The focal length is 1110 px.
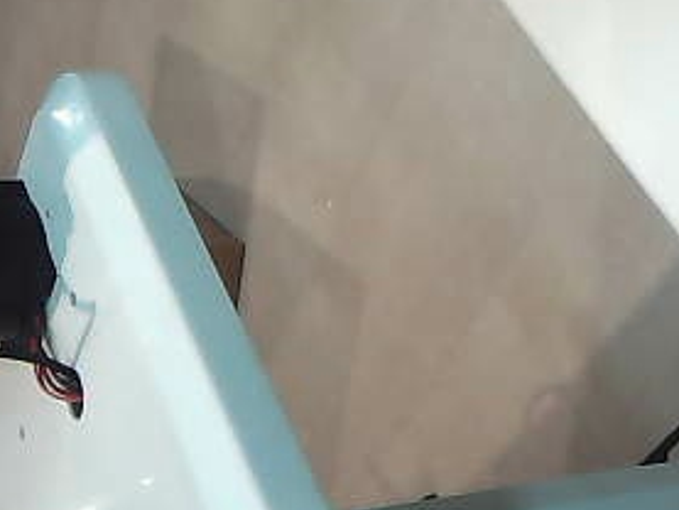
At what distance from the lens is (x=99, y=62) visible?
2.346 metres

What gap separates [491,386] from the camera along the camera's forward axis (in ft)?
4.490

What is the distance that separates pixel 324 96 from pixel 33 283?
120.7 centimetres

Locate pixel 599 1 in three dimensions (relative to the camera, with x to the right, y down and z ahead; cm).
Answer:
(4.6, -4.5, 19.7)

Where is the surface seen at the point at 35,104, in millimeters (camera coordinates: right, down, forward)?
(-716, -356, 2686)

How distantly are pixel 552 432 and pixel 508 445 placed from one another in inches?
3.29

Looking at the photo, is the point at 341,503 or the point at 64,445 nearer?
the point at 64,445

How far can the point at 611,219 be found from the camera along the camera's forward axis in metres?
1.184

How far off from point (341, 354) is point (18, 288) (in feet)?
3.967

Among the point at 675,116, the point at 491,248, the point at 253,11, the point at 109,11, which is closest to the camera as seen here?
the point at 675,116

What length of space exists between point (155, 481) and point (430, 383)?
109.8cm

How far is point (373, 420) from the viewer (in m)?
1.590

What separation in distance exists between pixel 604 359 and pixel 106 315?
880 mm

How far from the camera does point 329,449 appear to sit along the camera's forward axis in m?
1.700

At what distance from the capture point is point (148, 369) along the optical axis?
393 millimetres

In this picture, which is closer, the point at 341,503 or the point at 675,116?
the point at 675,116

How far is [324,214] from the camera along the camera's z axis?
1.654 metres

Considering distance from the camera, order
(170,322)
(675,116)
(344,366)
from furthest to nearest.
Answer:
1. (344,366)
2. (170,322)
3. (675,116)

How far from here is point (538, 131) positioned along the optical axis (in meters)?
1.268

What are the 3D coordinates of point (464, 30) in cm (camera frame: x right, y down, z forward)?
(15.4, -27.6, 136.2)

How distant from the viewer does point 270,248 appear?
5.893ft

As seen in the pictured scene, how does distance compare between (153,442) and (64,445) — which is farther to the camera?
(64,445)

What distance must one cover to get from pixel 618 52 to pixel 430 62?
124.8 cm
